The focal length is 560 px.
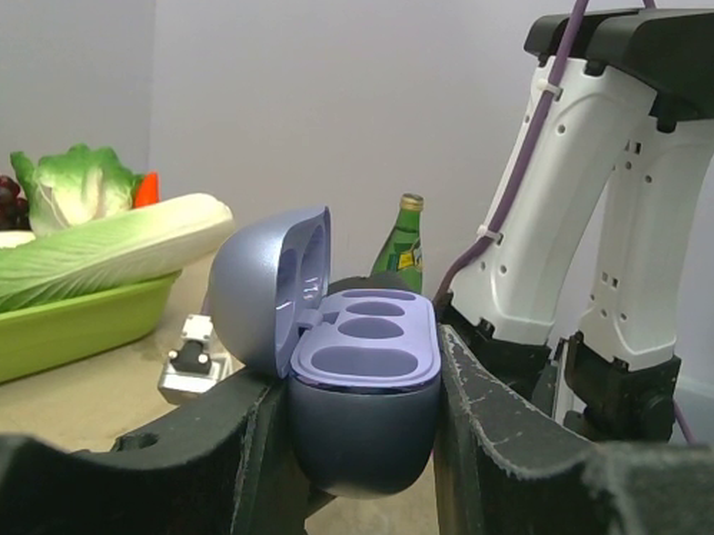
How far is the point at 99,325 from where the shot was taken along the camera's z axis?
56.0cm

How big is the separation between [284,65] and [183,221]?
36.4cm

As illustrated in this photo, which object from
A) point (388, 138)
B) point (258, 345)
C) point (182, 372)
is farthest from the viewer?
point (388, 138)

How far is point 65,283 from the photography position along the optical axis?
521 millimetres

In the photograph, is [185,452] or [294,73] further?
[294,73]

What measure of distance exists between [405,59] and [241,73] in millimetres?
269

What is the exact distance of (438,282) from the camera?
818 mm

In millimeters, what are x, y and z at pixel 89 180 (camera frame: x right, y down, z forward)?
(-297, -97, 642)

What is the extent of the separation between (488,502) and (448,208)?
0.737 m

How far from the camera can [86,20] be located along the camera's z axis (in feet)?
2.601

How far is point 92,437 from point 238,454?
1.513 ft

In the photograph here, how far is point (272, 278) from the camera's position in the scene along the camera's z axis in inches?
4.24

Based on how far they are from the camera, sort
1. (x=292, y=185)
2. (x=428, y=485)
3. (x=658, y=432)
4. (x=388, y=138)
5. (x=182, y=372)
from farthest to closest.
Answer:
(x=292, y=185) → (x=388, y=138) → (x=428, y=485) → (x=658, y=432) → (x=182, y=372)

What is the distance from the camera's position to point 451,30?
715 mm

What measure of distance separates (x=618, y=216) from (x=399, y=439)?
1.122 ft

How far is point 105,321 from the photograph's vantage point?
0.561 metres

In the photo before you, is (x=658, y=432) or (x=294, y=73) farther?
(x=294, y=73)

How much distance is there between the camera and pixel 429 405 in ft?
0.364

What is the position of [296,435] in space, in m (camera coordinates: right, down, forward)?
(-0.012, 0.033, 0.112)

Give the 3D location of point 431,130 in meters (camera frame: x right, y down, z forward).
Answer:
(0.104, -0.190, 0.763)

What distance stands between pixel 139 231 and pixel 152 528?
0.541 m

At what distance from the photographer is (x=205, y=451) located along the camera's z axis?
2.67 inches

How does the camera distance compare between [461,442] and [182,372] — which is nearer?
[461,442]
